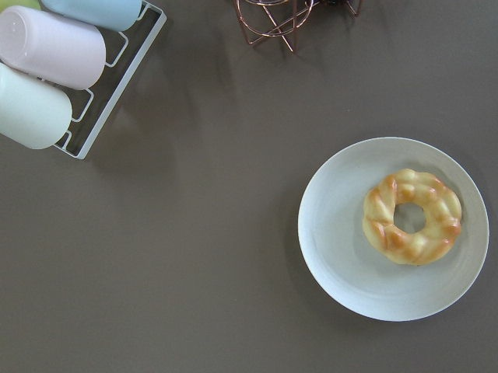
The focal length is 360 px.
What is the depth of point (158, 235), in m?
0.457
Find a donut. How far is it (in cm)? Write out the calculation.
Pixel: (407, 186)
Edges: (374, 187), (450, 248)
Size in pixels = sqrt((450 - 374)**2 + (248 - 187)**2) = 97 px
Actual size ~ 10.1 cm
Distance = focal length * actual size / size in pixels = 360 * 10.1 / 97 = 37.5 cm
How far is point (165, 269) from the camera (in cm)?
45.1
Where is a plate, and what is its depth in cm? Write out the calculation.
Pixel: (381, 289)
Edges: (393, 137), (393, 320)
Size in pixels = 320 - 137 = 183 px
Actual size ~ 20.2 cm
Distance = focal length * actual size / size in pixels = 360 * 20.2 / 183 = 39.7 cm
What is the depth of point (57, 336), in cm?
46.2
